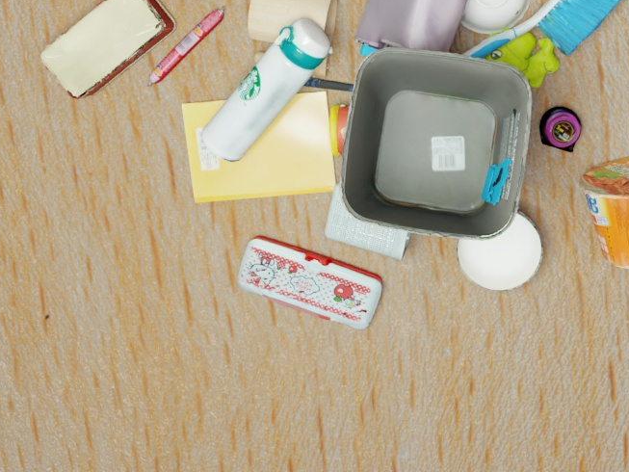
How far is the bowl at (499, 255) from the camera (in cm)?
122.0
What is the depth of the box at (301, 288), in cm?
124.9
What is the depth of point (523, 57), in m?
1.19
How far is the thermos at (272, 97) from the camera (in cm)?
115.6
